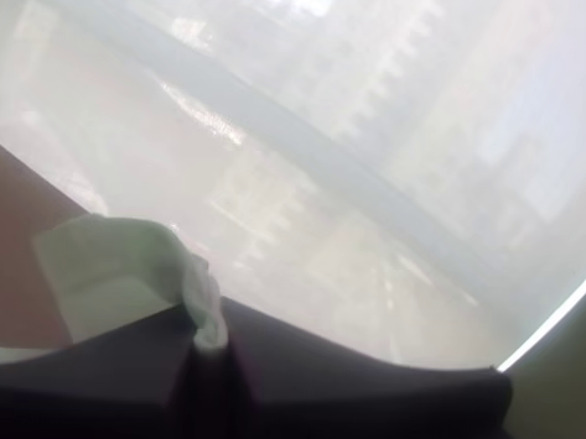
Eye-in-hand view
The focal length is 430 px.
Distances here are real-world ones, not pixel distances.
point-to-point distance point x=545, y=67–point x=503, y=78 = 3 inches
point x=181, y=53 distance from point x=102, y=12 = 6 inches
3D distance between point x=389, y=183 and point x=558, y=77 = 13 inches
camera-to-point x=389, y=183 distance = 26 inches
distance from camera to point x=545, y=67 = 22 inches
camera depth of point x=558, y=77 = 22 inches
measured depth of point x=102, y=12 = 24 inches
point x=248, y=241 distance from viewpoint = 29 inches
